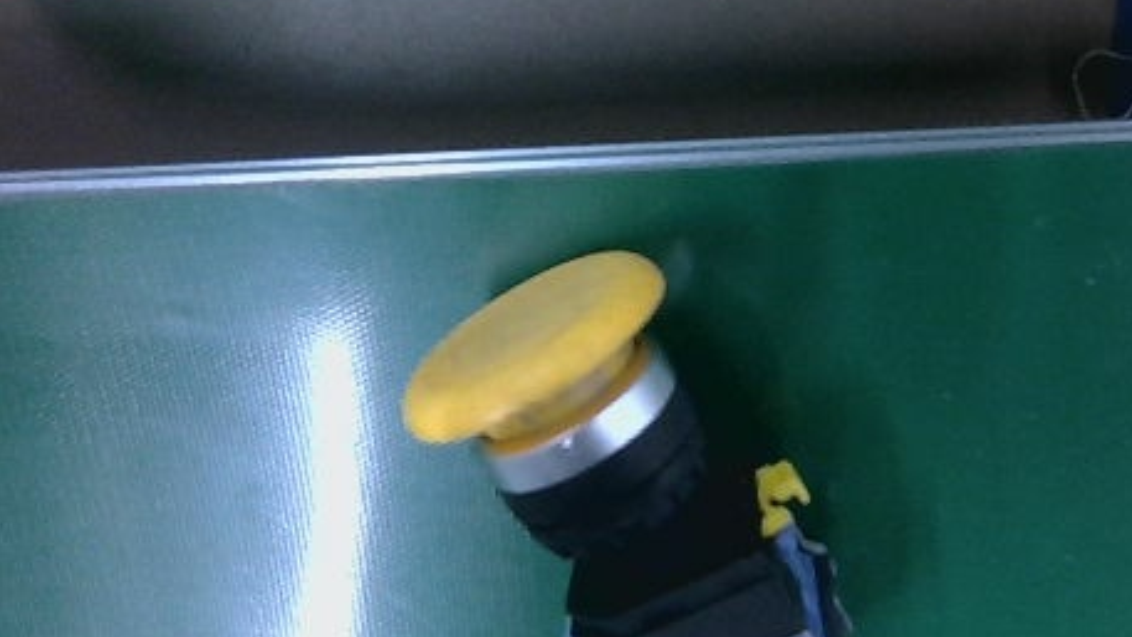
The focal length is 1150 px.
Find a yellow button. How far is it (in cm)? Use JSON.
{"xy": [551, 340], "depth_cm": 15.3}
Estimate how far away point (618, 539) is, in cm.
16.2
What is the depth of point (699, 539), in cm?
16.1
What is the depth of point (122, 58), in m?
0.237
